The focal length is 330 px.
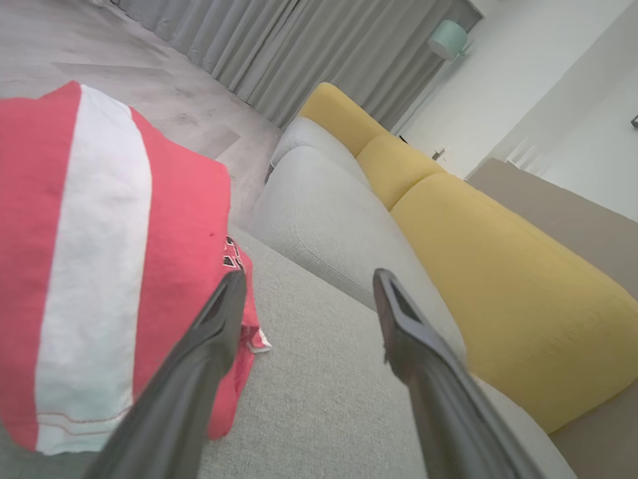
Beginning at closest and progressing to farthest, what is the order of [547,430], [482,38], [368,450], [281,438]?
1. [281,438]
2. [368,450]
3. [547,430]
4. [482,38]

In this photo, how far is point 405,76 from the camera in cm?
335.5

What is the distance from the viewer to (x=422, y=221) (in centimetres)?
142.5

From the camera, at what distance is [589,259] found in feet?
3.518

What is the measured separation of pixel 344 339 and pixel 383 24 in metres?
3.582

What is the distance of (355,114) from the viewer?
8.793 feet

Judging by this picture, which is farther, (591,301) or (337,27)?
(337,27)

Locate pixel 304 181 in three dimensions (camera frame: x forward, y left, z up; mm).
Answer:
(975, 44, 170)

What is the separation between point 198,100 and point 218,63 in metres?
1.222

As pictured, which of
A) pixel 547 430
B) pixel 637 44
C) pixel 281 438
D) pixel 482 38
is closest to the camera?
pixel 281 438

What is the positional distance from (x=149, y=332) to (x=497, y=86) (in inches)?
103.76

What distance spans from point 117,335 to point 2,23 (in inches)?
73.41

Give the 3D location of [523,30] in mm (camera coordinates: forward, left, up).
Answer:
(2351, -1453, 1484)

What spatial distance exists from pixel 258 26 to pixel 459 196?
2.782m

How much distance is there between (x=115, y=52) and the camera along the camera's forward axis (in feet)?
6.204

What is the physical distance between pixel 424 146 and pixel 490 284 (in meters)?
1.901

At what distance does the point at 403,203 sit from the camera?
1663 mm

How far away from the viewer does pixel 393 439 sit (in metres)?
0.284

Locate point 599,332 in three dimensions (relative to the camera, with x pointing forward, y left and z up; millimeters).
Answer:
(696, -610, -202)

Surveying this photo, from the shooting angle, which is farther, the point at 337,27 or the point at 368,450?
the point at 337,27

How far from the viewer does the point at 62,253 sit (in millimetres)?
127

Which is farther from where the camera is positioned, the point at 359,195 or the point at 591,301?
the point at 359,195

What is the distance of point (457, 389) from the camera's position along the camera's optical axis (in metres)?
0.063
